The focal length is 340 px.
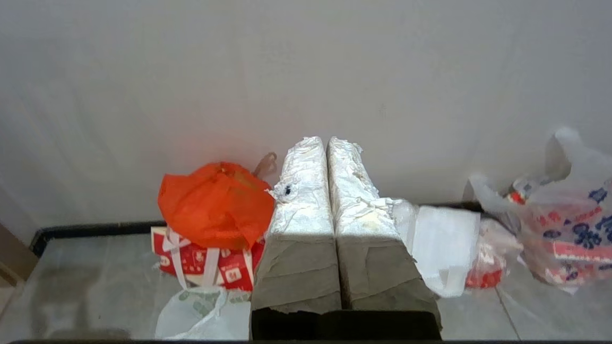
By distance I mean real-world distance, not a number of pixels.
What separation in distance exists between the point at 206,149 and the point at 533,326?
836 mm

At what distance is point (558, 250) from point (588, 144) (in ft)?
0.917

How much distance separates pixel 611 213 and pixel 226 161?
866 mm

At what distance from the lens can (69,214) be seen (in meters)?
0.920

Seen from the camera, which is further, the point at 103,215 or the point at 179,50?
the point at 103,215

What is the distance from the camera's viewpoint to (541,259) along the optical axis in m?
0.839

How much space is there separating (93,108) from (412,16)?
25.25 inches

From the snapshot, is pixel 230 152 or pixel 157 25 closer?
pixel 157 25

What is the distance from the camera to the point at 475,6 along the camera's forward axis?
0.596 m

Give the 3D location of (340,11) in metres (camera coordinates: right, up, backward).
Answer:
(0.058, 0.275, -0.585)

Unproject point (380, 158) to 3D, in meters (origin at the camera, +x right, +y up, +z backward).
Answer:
(0.180, 0.033, -0.841)

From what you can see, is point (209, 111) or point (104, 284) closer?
point (209, 111)

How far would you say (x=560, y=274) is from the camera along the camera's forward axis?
82.1 cm

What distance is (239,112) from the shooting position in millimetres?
717

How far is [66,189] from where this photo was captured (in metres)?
0.847

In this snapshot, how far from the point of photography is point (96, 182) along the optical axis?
32.86 inches

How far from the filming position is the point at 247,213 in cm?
68.7
